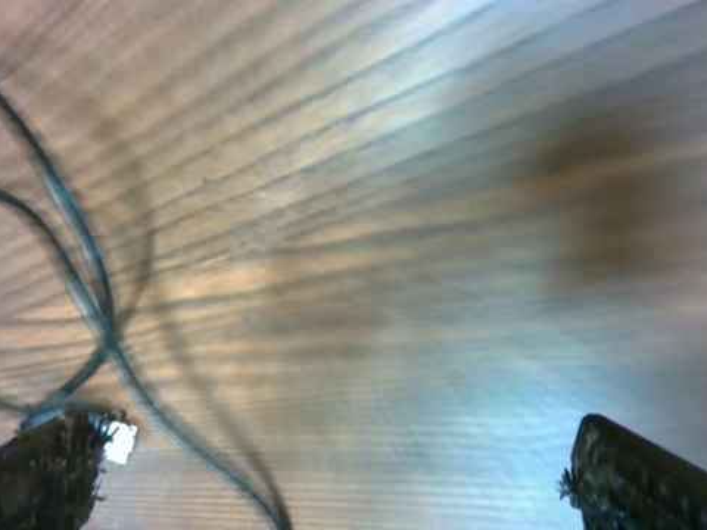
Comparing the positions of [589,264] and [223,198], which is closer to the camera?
[589,264]

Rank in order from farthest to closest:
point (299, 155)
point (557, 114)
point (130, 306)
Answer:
point (130, 306)
point (299, 155)
point (557, 114)

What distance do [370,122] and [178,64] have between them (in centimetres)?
6.2

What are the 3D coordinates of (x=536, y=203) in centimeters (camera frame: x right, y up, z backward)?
(4.6, 1.5, -12.1)

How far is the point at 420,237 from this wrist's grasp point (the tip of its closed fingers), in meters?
0.060

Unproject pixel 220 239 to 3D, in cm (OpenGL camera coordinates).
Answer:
(-4.4, 0.8, -15.5)

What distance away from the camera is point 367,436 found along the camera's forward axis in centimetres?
16.1

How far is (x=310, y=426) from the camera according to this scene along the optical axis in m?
0.167

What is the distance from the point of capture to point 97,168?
0.163 m

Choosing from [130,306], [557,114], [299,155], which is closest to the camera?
[557,114]

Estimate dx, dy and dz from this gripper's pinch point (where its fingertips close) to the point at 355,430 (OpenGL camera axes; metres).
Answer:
(0.003, -0.022, -0.067)

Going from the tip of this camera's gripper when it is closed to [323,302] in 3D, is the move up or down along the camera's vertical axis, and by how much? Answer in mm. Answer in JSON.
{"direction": "up", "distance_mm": 23}

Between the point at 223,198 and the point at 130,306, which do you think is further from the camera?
the point at 130,306

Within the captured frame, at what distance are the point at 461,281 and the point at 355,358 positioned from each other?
0.043 meters

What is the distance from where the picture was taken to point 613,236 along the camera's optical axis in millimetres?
117

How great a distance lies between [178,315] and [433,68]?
0.119 metres

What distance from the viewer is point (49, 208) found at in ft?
0.578

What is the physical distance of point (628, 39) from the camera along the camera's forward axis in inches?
4.09

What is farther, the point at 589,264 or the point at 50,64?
the point at 50,64

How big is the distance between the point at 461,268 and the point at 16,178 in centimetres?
16.7

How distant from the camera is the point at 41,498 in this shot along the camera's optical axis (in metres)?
0.075

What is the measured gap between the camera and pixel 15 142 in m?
0.171

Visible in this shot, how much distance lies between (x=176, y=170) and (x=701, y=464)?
0.173 metres

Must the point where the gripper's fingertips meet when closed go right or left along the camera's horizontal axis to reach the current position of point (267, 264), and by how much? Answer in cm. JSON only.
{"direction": "left", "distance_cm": 2.5}

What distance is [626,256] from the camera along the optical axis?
11.8 centimetres

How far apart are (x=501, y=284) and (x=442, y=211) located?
2.6 cm

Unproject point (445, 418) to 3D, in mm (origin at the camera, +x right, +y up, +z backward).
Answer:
(28, -48, -148)
